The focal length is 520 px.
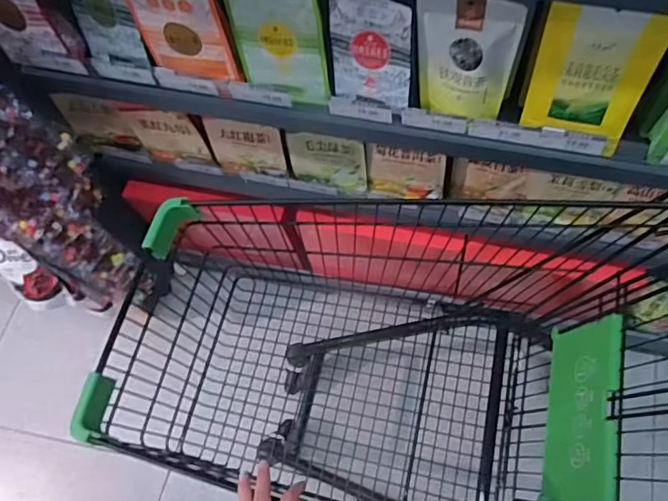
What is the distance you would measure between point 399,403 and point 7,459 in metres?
1.028

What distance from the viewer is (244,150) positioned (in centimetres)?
102.7

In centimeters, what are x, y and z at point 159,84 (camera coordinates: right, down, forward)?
(-27.0, -26.1, 90.5)

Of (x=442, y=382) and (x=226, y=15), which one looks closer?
(x=226, y=15)

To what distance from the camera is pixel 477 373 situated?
37.16 inches

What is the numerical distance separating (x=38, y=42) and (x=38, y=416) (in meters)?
0.979

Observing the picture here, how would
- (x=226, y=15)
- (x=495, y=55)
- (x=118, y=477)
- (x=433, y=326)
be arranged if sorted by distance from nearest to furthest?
1. (x=495, y=55)
2. (x=226, y=15)
3. (x=433, y=326)
4. (x=118, y=477)

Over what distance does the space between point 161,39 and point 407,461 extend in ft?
2.546

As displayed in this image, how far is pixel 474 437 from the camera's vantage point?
90.4 centimetres

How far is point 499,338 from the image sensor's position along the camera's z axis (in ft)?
3.242

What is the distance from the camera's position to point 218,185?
1.160 metres

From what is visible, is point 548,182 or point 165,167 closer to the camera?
point 548,182

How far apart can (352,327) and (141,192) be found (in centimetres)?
59.4

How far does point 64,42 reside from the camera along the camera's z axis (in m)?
0.911

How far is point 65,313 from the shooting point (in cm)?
153.8

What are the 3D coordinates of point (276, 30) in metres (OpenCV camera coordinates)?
(-0.073, -0.304, 0.773)

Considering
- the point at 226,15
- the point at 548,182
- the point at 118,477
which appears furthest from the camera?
the point at 118,477

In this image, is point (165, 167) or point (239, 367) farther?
point (165, 167)

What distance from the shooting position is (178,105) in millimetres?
964

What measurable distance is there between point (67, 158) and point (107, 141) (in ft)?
0.325

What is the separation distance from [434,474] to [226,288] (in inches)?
19.89

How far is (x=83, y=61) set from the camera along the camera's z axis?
0.927 metres

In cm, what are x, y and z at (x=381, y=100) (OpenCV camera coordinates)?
(7.8, -22.4, 81.1)
